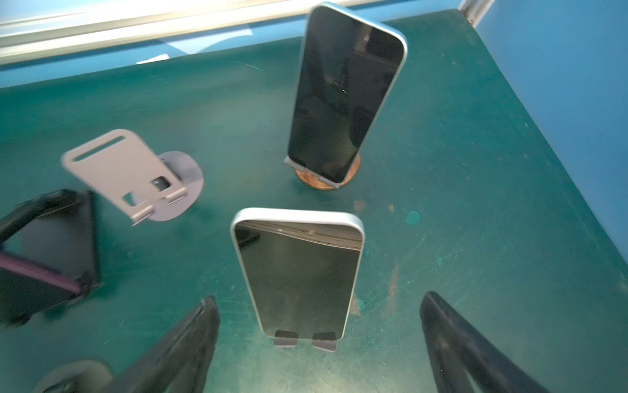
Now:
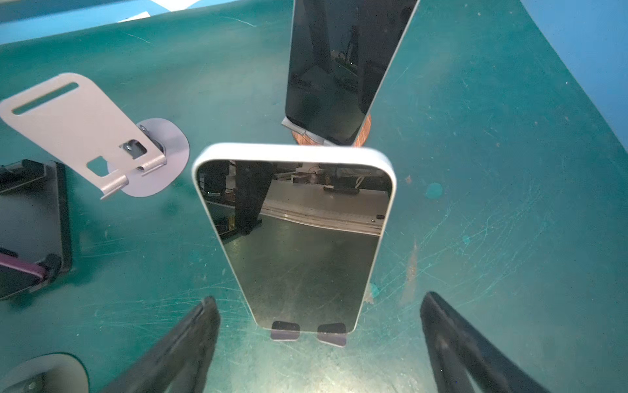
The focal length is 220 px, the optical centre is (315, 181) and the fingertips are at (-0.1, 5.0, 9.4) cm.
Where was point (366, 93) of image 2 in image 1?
[357, 135]
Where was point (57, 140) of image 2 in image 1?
[103, 180]
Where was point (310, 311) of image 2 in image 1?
[306, 322]
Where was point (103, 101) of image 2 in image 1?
[142, 148]
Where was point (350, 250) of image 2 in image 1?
[343, 266]
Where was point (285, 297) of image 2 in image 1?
[284, 310]
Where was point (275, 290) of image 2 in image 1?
[276, 304]
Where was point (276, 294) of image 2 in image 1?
[276, 307]
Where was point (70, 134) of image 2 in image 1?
[112, 174]
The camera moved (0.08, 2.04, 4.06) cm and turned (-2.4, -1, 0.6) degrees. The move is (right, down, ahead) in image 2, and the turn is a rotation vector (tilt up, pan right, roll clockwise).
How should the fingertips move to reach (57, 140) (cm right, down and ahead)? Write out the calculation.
Match in image 1: (103, 180)
Lens distortion: small
Corrected for the turn = (103, 180) rotated by (2.4, 1, -0.6) degrees = (110, 173)
Parallax in x = 110 − 57 = 53 px
Pixels from centre = 110 − 315 = -205 px
Depth = (focal length × move right − pixels from centre × move ahead) / parallax = (220 × 0.08 − (-205) × 4.06) / 53 = (17.6 − (-832.3)) / 53 = 849.9 / 53 = 16.0 cm
Right of the camera ≈ -18.9 cm
Down from the camera ≈ -2.7 cm
Offset = (right, down, depth) − fingertips = (-18.9, -2.7, 16.0) − (-0.1, 5.0, 9.4) = (-18.8, -7.7, 6.6) cm
Would the fingertips close on that exact spot? no
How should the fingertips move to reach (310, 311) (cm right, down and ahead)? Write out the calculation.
Match in image 1: (306, 322)
Lens distortion: small
Corrected for the turn = (306, 322) rotated by (2.4, 1, -0.6) degrees = (311, 309)
Parallax in y = 309 − 311 = -2 px, too small to triangulate
Depth by eye ≈ 14.0 cm
Right of the camera ≈ -0.3 cm
Down from the camera ≈ 7.7 cm
Offset = (right, down, depth) − fingertips = (-0.3, 7.7, 14.0) − (-0.1, 5.0, 9.4) = (-0.2, 2.7, 4.6) cm
Would the fingertips close on that exact spot? no
